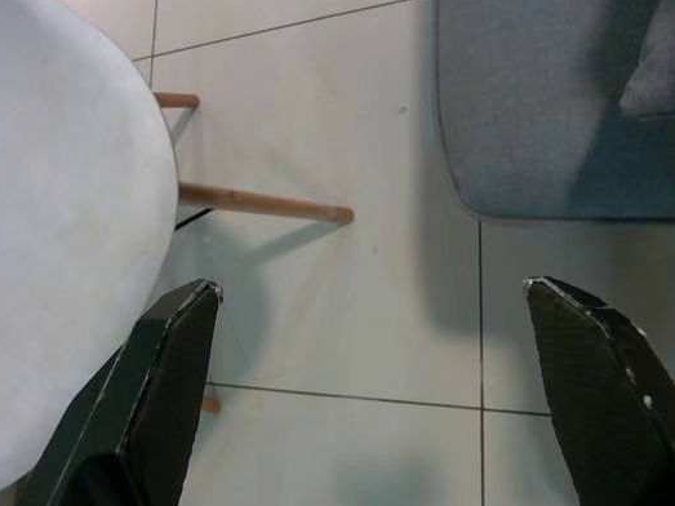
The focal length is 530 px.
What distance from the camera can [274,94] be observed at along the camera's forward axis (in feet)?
2.949

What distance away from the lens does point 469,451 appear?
2.263ft

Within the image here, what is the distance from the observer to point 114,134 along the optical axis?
0.408m

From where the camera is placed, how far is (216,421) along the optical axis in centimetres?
86.2

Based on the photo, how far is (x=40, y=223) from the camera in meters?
0.427

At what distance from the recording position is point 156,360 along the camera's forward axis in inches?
3.10

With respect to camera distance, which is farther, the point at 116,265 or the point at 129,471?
the point at 116,265

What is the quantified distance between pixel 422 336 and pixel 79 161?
49.5 cm

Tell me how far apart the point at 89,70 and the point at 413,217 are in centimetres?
48.7

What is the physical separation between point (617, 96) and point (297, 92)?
0.666 m

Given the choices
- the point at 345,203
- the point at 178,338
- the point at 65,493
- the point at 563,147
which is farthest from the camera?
the point at 345,203

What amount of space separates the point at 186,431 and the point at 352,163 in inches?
29.91

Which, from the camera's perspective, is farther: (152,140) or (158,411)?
(152,140)

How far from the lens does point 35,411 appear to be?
417mm

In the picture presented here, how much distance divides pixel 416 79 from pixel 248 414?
59.5 centimetres

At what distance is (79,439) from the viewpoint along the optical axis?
6.8cm

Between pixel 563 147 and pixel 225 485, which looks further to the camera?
pixel 225 485

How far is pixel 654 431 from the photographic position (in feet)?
0.226

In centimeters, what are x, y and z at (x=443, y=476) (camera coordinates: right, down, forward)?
(14.0, 29.7, 69.8)

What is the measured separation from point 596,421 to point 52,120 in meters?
0.443

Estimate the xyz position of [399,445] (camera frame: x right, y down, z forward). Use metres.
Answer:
(0.086, 0.269, 0.734)

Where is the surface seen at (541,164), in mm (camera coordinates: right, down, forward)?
(125, -54, 320)

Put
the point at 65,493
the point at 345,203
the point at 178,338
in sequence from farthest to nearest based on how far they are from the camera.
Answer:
the point at 345,203 → the point at 178,338 → the point at 65,493
